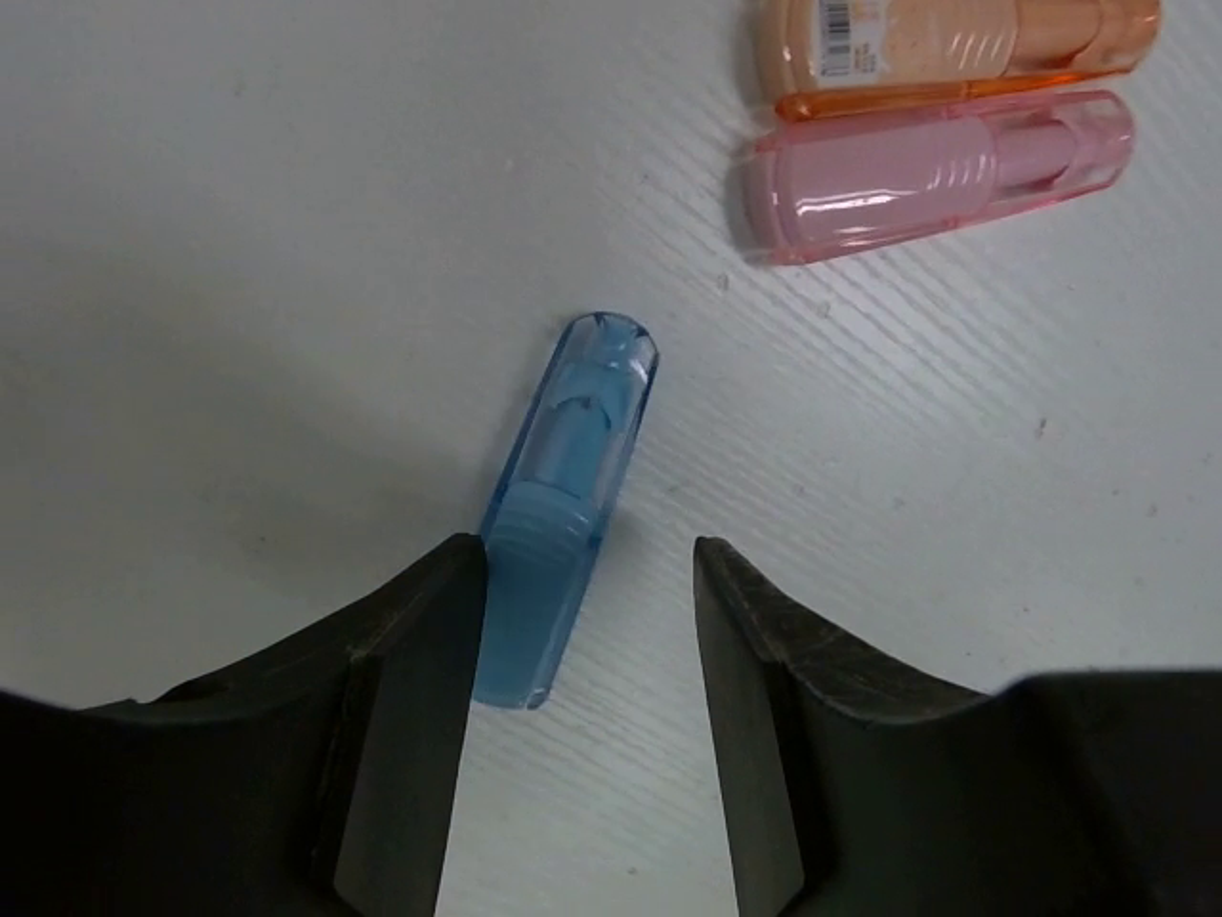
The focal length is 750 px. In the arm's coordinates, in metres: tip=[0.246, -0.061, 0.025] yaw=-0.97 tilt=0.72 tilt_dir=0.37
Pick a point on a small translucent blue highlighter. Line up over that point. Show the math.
Small translucent blue highlighter: at (564, 505)
Where the gripper would land: (587, 550)
Offset right in the image ≈ -0.004 m
Offset up in the image ≈ 0.010 m
Image right, in the arm's axes = (cos(yaw), sin(yaw)) = (cos(-0.97), sin(-0.97)) = (0.565, -0.825)
Image up, in the arm's axes = (-sin(yaw), cos(yaw)) = (0.825, 0.565)
Move = offset right * image right + offset up * image up = -0.004 * (0.565, -0.825) + 0.010 * (0.825, 0.565) = (0.006, 0.009) m
Goal = tip + move = (0.246, -0.061) + (0.006, 0.009) = (0.252, -0.052) m
Distance to move = sqrt(0.006^2 + 0.009^2) = 0.011 m
Lined up to begin with (within 0.02 m)? 0.011 < 0.02, so yes
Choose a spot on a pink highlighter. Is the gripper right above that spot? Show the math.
Pink highlighter: at (936, 172)
Where the gripper would land: (587, 550)
Offset right in the image ≈ 0.074 m
Offset up in the image ≈ 0.074 m
Image right, in the arm's axes = (cos(yaw), sin(yaw)) = (cos(-0.97), sin(-0.97)) = (0.565, -0.825)
Image up, in the arm's axes = (-sin(yaw), cos(yaw)) = (0.825, 0.565)
Move = offset right * image right + offset up * image up = 0.074 * (0.565, -0.825) + 0.074 * (0.825, 0.565) = (0.103, -0.019) m
Goal = tip + move = (0.246, -0.061) + (0.103, -0.019) = (0.349, -0.080) m
Distance to move = sqrt(0.103^2 + (-0.019)^2) = 0.105 m
Lined up (within 0.02 m)? 0.105 >= 0.02, so no
